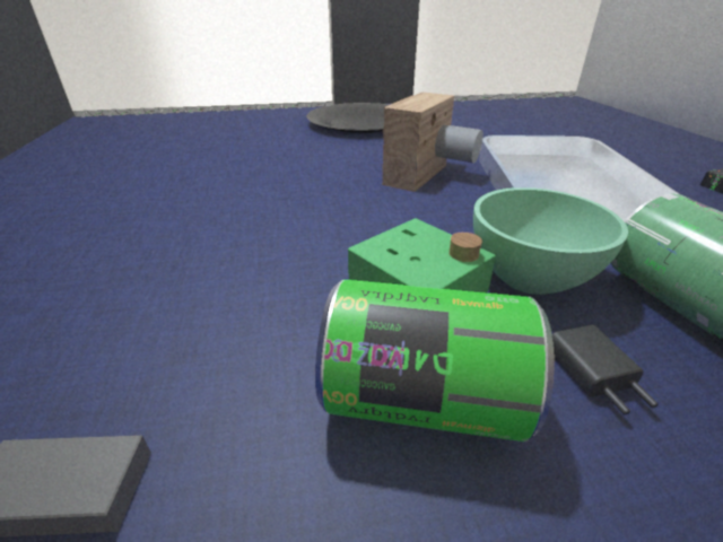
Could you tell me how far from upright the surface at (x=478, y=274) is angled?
about 0 degrees
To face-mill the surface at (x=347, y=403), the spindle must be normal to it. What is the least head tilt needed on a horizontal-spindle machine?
about 4 degrees
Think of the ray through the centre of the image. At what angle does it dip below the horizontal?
about 34 degrees
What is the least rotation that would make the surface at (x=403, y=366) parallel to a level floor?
about 55 degrees
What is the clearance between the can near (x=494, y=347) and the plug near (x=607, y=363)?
about 3.5 centimetres
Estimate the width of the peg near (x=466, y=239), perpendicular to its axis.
about 2.2 centimetres
